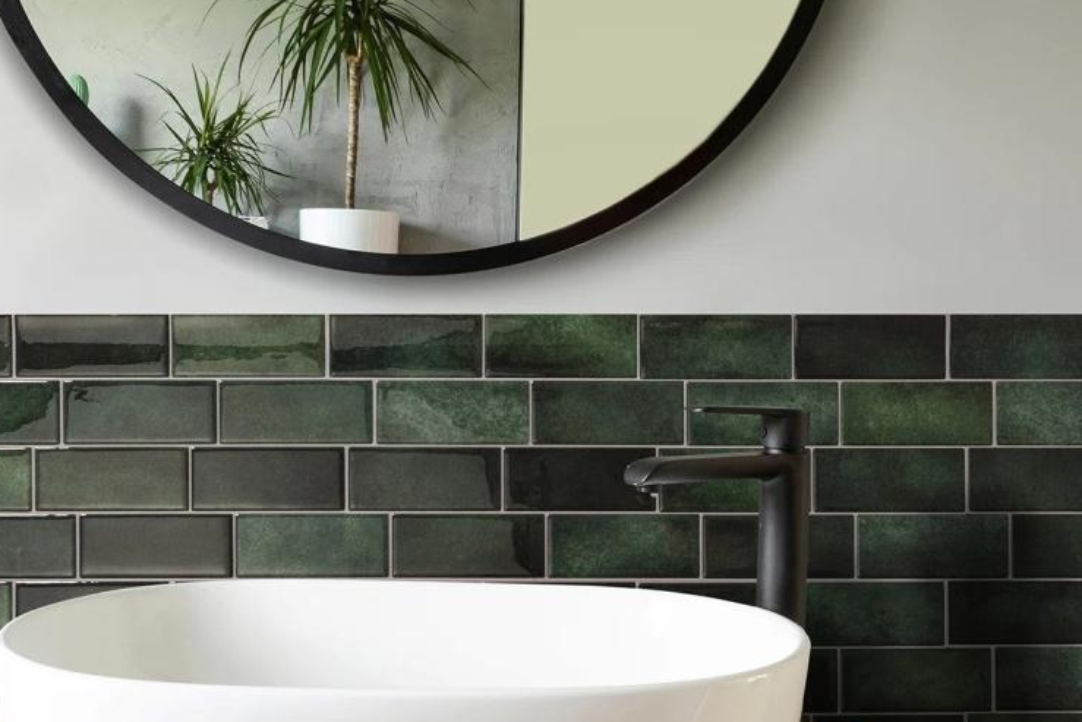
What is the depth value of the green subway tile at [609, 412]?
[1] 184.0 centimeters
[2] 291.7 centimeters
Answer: 1
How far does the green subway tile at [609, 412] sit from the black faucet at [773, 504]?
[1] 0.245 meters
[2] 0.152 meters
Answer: 1
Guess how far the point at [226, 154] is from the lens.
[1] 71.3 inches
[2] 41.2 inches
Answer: 1
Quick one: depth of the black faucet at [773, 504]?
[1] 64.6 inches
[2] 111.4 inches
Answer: 1
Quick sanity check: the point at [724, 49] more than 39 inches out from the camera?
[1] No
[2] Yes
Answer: 2
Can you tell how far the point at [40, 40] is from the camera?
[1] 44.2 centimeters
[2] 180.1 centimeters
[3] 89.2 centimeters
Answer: 2
